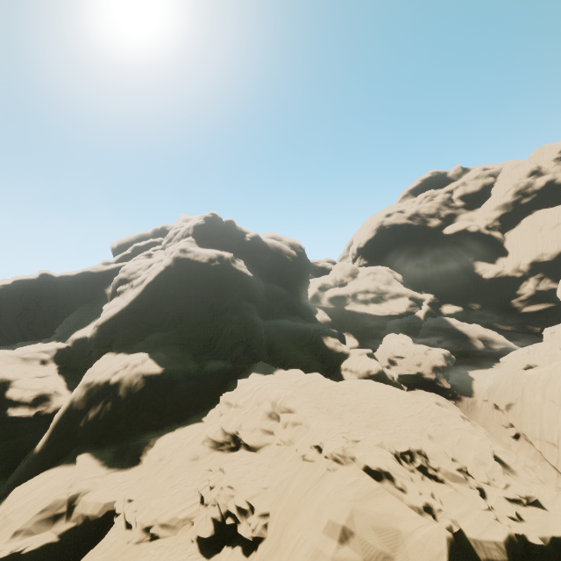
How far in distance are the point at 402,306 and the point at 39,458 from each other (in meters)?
75.1

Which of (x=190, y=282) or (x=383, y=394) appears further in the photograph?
(x=190, y=282)

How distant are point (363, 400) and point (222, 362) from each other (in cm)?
1801

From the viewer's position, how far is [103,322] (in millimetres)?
38094

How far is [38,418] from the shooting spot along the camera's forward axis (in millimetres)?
28391

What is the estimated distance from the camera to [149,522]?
16.5 metres

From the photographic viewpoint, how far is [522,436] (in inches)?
1508

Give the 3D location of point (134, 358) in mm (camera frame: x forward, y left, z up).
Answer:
(31516, 16398, -8815)

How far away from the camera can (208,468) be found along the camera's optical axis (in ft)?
66.9

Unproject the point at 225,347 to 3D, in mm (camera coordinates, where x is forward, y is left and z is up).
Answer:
(39281, 7672, -9391)

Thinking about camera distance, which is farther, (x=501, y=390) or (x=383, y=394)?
(x=501, y=390)

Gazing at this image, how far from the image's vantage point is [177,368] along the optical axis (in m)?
33.1

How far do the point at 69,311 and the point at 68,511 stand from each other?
39.7 meters

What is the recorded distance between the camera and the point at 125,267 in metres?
48.6

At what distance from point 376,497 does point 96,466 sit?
74.0ft

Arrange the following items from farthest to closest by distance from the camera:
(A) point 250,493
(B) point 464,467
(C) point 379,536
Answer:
(B) point 464,467 → (A) point 250,493 → (C) point 379,536

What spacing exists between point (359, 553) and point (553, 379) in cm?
4684

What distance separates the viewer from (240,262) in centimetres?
5231

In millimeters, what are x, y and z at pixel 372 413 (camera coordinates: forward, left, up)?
(26078, -8598, -12346)

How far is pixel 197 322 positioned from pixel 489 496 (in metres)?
36.3

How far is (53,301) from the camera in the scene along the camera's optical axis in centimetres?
4978

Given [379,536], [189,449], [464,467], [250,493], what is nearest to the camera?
[379,536]

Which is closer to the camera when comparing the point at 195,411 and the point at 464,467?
the point at 464,467
